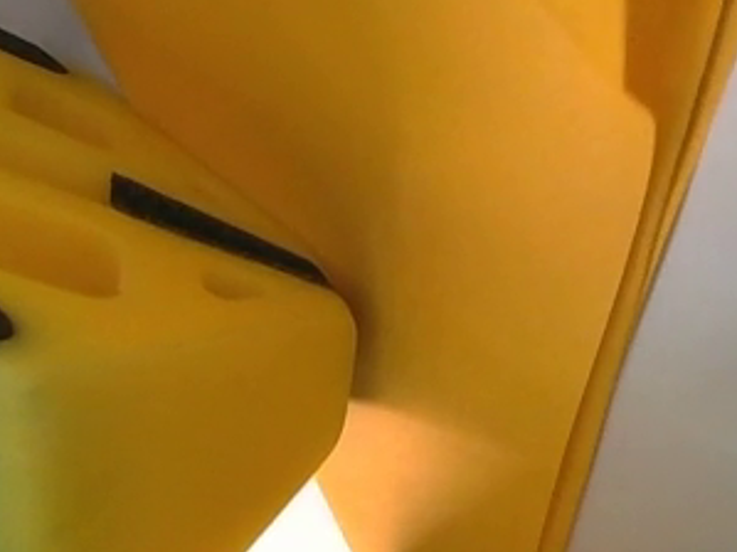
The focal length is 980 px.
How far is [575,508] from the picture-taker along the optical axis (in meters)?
0.079

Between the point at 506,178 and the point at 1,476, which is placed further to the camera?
the point at 506,178

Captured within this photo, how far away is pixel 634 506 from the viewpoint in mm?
76

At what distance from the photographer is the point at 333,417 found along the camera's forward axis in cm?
8.4

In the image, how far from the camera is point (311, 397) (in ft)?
0.262

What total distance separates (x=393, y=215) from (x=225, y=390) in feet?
0.074

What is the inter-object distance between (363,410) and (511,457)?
0.015 m

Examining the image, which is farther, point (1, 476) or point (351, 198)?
point (351, 198)

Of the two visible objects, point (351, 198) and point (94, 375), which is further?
point (351, 198)

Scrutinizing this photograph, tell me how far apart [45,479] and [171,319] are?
0.014 meters

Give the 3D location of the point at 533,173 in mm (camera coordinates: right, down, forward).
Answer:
(12, -8, 73)

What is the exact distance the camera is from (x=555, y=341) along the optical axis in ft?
0.248

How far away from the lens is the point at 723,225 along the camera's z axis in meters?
0.067

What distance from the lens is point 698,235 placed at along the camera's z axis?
0.068 metres

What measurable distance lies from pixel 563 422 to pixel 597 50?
0.029 m

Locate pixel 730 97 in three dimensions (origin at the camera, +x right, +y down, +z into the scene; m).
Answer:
(0.024, -0.012, 0.065)

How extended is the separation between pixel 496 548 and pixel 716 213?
35 mm

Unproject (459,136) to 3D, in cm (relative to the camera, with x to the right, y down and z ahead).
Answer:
(0.7, -1.1, 7.6)

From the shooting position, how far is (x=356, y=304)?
0.285 feet

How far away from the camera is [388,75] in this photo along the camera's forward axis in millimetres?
78
